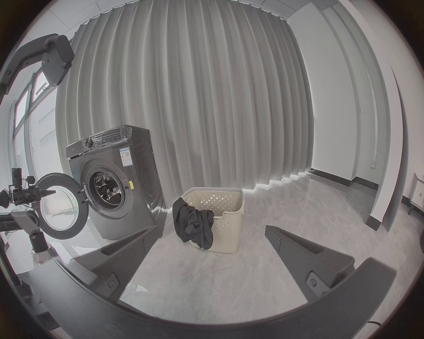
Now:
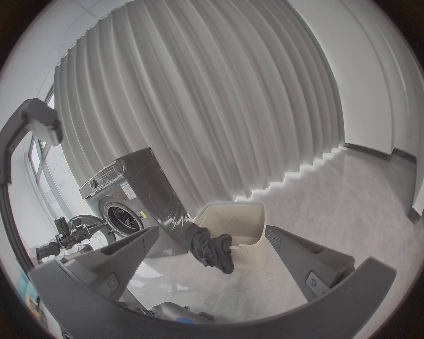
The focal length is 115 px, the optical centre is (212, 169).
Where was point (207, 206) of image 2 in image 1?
[191, 189]
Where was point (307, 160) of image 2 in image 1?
[276, 176]
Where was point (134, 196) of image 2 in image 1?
[130, 164]
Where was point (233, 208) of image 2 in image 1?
[214, 193]
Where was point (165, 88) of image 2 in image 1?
[177, 85]
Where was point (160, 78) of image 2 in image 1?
[177, 76]
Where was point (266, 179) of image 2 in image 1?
[240, 184]
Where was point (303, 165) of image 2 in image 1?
[273, 180]
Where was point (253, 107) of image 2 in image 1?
[242, 123]
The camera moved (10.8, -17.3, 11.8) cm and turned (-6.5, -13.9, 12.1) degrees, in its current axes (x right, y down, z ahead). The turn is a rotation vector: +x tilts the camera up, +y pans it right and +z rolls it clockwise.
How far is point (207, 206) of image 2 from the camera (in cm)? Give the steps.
Same point in image 1: (191, 189)
Lens distortion: small
Without the rotation = (191, 189) rotated by (6.5, 13.9, -12.1) degrees = (222, 177)
Disparity in y = 177 - 206 = -29 px
Pixels from centre = 177 - 169 = 8 px
Depth = (focal length · move down - pixels from centre · move ahead) / disparity = (115 · (-17.3) - 8 · 11.8) / (-29) = (-1989.5 - 94.4) / (-29) = -2083.9 / (-29) = 71.9 cm
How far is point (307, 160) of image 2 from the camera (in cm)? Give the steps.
Same point in image 1: (276, 176)
Lens distortion: too large to triangulate
Depth ≈ 105.5 cm
